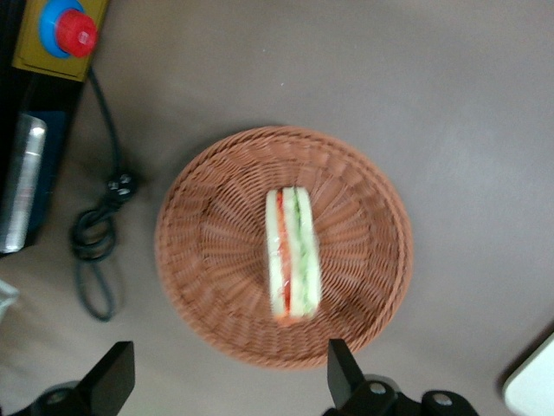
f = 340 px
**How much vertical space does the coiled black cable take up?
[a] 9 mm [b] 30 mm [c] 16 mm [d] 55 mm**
b

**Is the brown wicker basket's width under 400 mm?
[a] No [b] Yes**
b

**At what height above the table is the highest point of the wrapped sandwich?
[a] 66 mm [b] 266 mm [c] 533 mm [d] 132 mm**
d

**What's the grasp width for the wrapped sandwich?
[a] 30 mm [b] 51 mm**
b

